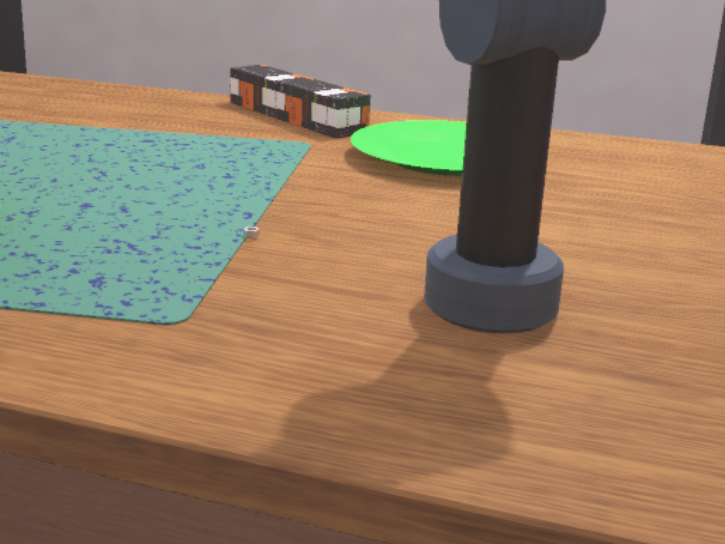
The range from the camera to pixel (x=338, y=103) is 930 millimetres.
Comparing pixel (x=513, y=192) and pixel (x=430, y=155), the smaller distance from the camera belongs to pixel (x=513, y=192).
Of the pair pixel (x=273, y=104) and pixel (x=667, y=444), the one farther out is pixel (x=273, y=104).
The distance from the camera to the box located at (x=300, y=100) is 973 millimetres.
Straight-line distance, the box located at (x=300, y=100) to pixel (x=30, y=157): 278 millimetres.
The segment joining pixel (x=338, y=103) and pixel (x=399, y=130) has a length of 64 millimetres.
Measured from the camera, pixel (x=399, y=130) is 937 millimetres away.
